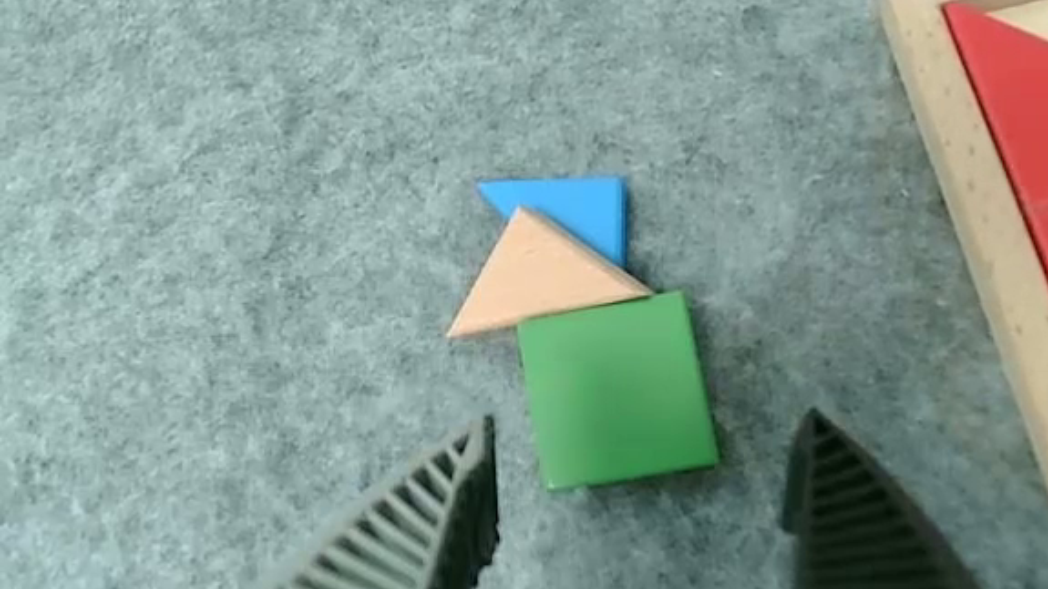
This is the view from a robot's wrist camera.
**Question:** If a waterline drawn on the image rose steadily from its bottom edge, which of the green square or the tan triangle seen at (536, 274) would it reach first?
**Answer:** The green square.

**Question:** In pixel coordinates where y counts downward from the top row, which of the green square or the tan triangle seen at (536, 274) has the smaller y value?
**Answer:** The tan triangle.

